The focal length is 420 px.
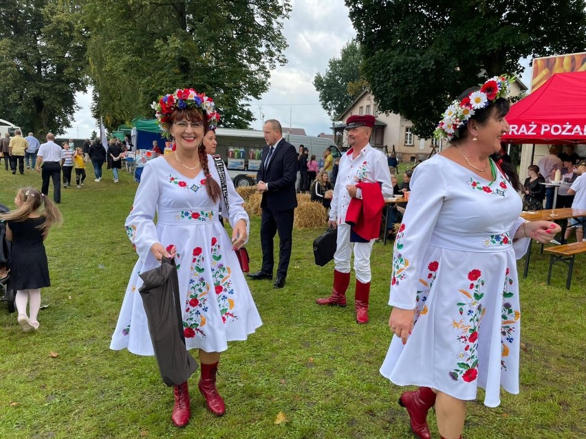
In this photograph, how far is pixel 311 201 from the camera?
10.5 metres

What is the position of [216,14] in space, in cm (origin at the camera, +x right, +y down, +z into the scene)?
(-317, -851, 1723)

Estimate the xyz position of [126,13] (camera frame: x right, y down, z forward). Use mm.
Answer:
(-6920, -8596, 17359)

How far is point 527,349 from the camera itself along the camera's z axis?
3879mm

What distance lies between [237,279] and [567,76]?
865 centimetres

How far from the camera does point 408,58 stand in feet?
57.8

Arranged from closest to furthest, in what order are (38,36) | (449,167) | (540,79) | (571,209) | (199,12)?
(449,167), (571,209), (540,79), (199,12), (38,36)

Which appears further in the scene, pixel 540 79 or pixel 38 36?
pixel 38 36

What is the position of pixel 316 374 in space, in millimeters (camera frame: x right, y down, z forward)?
(192, 1255, 3365)

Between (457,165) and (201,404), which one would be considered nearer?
(457,165)

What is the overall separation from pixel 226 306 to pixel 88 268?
446 centimetres

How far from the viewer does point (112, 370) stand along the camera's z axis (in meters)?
3.38

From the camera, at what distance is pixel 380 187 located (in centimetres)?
420

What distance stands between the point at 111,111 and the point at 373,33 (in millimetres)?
17630

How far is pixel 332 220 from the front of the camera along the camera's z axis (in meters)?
4.68

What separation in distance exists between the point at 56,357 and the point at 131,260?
10.8 ft

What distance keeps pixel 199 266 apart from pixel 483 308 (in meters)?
1.64

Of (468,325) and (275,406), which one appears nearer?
(468,325)

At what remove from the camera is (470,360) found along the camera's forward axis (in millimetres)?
2039

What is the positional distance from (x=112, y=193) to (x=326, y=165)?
7.87m

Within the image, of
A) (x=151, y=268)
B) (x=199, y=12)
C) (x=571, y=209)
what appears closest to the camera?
(x=151, y=268)

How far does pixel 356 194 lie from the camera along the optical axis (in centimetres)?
414

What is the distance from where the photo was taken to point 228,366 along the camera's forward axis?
3.45 meters
